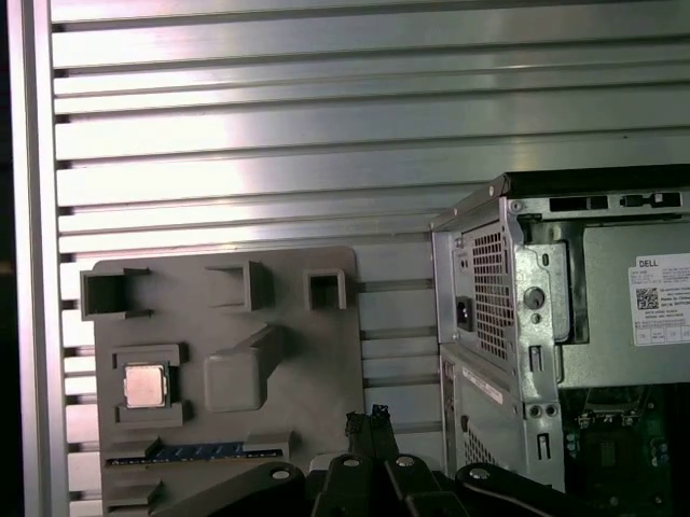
What's the range from the camera to the surface at (195,284)? I need it in cm. Digits only.

35.2

Measure the cpu at (146,385) to the holder plate at (323,357), straight line. I need it in cm. Digits only.

14.3

Measure the surface at (667,208) to the surface at (97,476), straight line. I need it in cm. Digits only.

43.9

Taking depth into account, what's the distance between the surface at (566,31) and the surface at (174,144)? I need it in cm. Digits only.

35.3

From where this photo was taken, how far away is the holder plate at (323,357)? I need it in cm. Digits only.

35.2

Guess how far the cpu at (146,385) is from the lens. I need it in cm. Digits only.

33.6

